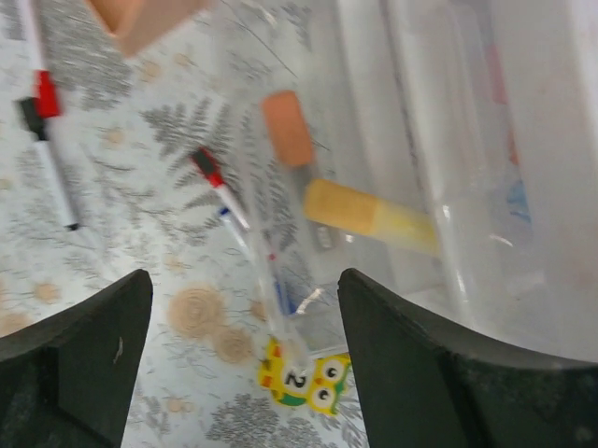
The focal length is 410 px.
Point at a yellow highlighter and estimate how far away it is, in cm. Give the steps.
Pixel: (340, 207)
Edge pixels: (368, 235), (379, 199)
Size in pixels = √((379 − 368)² + (235 − 199)²) = 38 px
Actual size ≈ 2.1 cm
Depth = focal length × actual size ÷ size in pixels = 410 × 2.1 ÷ 38 = 22.7 cm
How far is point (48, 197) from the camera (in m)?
0.31
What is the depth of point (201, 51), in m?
0.32
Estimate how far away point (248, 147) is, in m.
0.33
